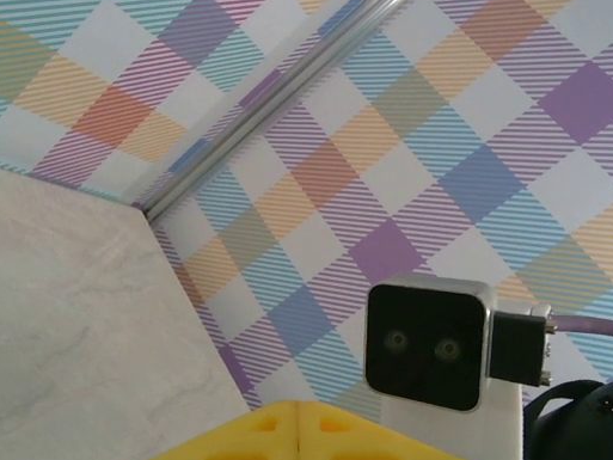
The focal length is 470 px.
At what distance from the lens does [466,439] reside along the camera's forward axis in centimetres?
16.1

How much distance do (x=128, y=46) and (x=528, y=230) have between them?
1.960 ft

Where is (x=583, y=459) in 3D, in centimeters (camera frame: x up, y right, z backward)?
(-9.8, 11.8, -19.7)

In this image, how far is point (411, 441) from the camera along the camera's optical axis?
0.236ft

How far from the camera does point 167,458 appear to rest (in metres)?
0.067

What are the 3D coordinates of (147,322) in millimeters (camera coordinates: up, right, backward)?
(-127, -219, -637)

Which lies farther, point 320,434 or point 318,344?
point 318,344

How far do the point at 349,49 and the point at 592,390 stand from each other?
0.705 metres

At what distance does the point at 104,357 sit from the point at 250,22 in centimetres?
50.2

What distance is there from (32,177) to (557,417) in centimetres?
71.0

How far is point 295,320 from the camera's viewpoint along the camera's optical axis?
2.552 ft

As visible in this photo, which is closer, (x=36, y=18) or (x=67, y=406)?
(x=67, y=406)

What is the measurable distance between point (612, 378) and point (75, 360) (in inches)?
26.08

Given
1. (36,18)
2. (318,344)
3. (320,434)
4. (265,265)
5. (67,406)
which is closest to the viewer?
(320,434)

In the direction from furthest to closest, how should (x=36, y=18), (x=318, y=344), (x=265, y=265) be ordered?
(x=265, y=265) > (x=318, y=344) > (x=36, y=18)

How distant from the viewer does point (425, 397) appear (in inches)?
6.37

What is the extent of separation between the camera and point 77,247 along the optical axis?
0.618 m

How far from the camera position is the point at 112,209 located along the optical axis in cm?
76.2

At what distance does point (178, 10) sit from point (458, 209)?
0.477 m

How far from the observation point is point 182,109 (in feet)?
2.476

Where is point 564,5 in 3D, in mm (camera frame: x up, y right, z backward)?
(327, 375, -699)

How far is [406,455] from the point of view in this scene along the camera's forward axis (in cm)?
6.8

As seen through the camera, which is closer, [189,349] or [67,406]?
[67,406]
